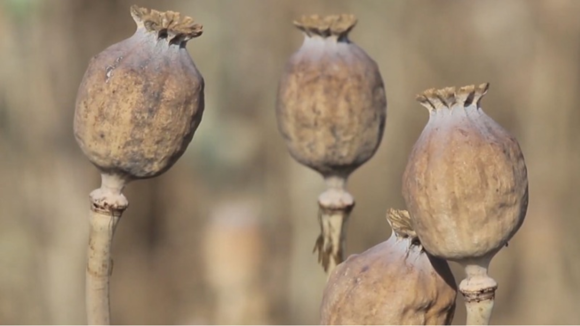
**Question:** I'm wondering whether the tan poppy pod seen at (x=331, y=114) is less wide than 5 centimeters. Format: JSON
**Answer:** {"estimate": true}

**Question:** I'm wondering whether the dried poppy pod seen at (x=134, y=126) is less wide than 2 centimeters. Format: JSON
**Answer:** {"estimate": false}

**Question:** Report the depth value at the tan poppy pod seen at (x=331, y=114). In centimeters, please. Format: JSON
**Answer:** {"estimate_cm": 64.7}

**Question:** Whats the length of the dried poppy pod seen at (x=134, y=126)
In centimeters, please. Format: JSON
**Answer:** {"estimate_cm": 10.2}

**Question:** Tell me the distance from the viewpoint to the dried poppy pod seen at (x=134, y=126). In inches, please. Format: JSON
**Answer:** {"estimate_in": 23.0}

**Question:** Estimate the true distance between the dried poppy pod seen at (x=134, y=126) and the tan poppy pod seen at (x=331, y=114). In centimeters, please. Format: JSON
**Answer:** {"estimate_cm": 9.0}

